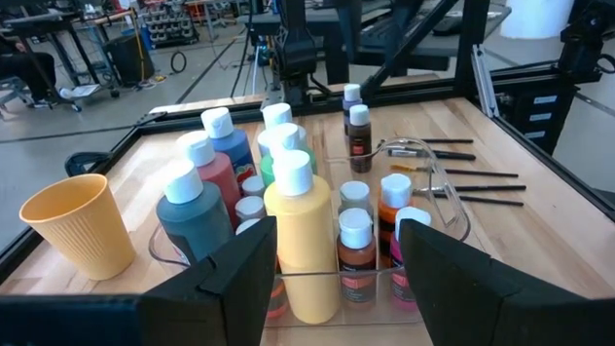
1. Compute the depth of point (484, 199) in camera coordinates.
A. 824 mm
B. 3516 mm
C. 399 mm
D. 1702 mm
C.
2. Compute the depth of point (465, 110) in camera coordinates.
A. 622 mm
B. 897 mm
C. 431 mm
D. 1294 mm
A.
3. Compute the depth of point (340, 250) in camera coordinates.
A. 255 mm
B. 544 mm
A.
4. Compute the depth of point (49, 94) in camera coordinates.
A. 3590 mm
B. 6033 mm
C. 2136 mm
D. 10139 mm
A.
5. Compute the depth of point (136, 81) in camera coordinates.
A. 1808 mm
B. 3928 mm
B.
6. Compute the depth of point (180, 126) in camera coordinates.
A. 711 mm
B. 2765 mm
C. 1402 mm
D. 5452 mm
A.
